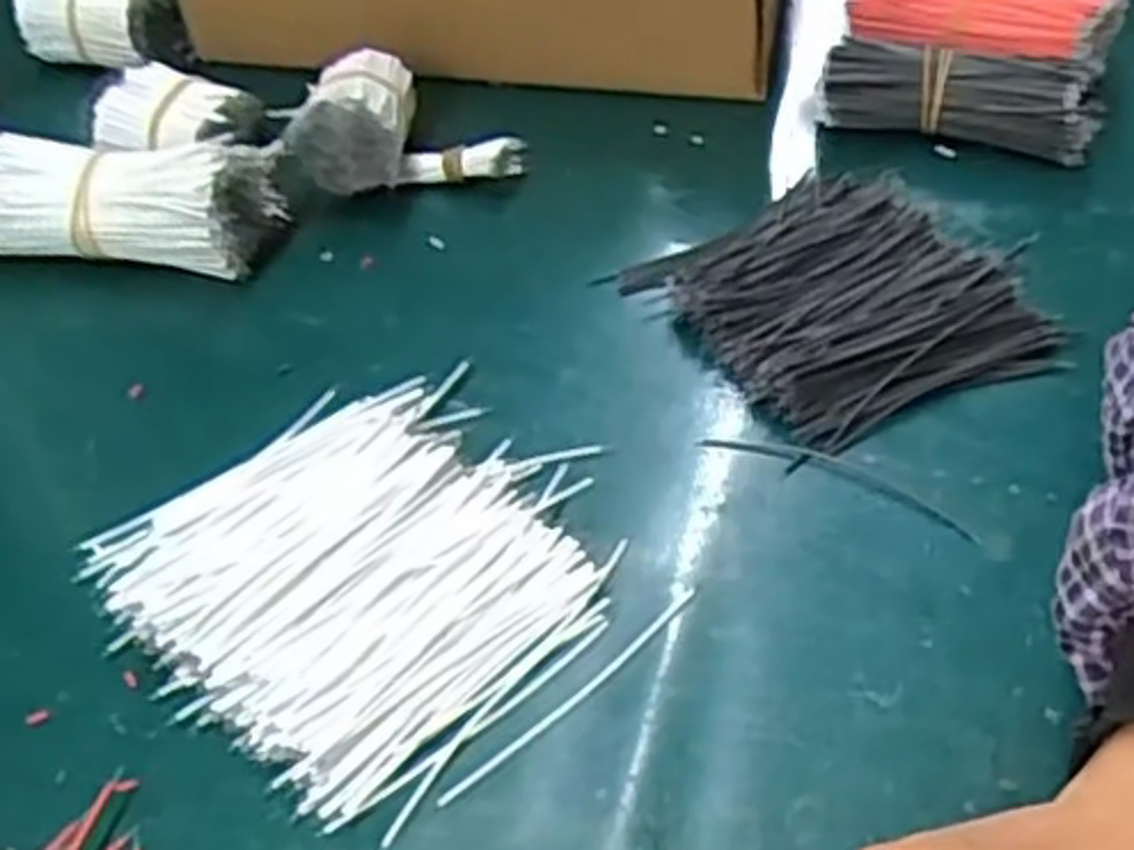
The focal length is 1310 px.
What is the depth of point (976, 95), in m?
0.440
